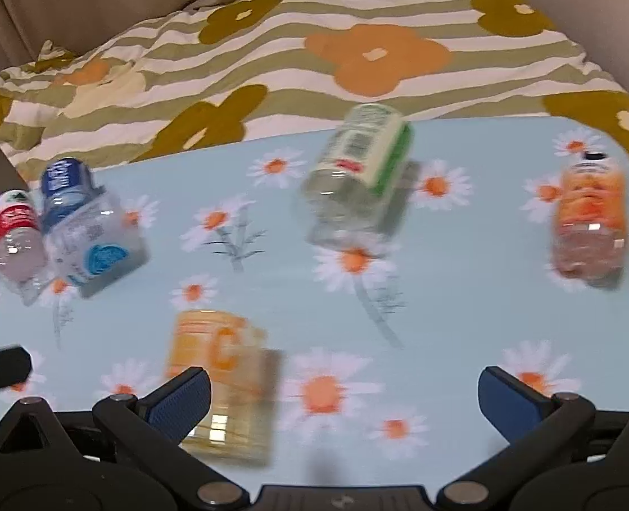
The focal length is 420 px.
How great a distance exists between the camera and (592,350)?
23.1 centimetres

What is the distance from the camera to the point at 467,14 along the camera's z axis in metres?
0.805

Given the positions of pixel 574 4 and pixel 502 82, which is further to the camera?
pixel 574 4

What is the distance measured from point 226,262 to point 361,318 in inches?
4.62

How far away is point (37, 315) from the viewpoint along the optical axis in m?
0.338

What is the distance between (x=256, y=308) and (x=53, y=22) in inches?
62.72

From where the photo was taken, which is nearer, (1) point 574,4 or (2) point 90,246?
(2) point 90,246

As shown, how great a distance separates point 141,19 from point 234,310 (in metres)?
1.335

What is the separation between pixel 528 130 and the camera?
0.353 meters

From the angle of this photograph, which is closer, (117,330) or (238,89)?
(117,330)

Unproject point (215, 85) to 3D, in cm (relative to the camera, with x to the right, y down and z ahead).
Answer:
(-21.0, -35.6, 80.8)

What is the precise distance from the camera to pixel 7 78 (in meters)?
1.066

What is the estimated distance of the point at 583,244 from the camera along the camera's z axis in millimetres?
234

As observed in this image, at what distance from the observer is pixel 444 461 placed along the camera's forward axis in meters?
0.215

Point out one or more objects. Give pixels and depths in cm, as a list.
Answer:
- bed (335, 40): 79.6 cm
- sixth bottle (591, 219): 22.5 cm

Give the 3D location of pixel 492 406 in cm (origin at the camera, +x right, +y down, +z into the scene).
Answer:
(5.6, 4.8, 11.9)

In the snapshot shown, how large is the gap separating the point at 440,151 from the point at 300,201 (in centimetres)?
13.2

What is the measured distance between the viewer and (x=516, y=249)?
0.941 ft
